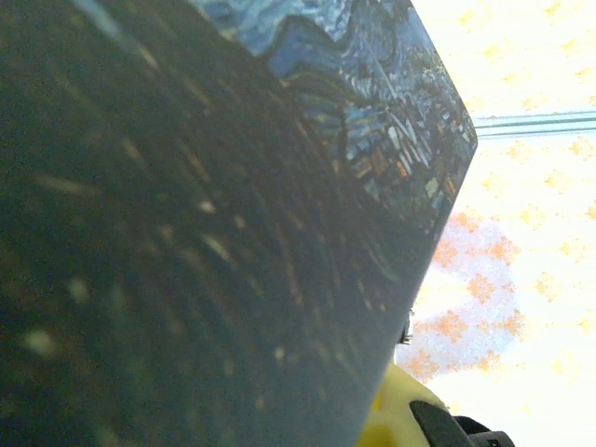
### At what distance from the camera does the spot at (548, 292) appear? (in millimetres)
685mm

### Report the depth value at the spot at (476, 276). (in millimetres)
712mm

### Pick the farther one: the spot at (506, 119) or the spot at (444, 49).
the spot at (506, 119)

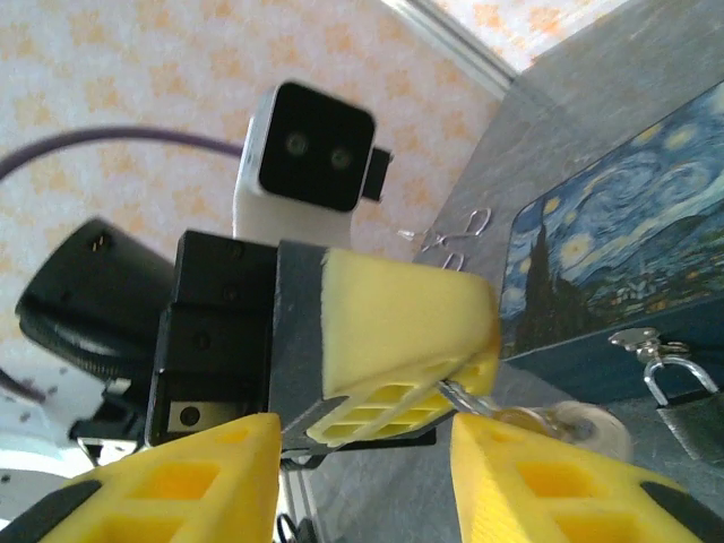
### At what distance from the camera does the spot at (272, 138) appear? (in millimetres)
156mm

### Report the depth value at the spot at (91, 149). (in millimetres)
647mm

### Pick the farther one: the spot at (62, 217) or the spot at (275, 387).
the spot at (62, 217)

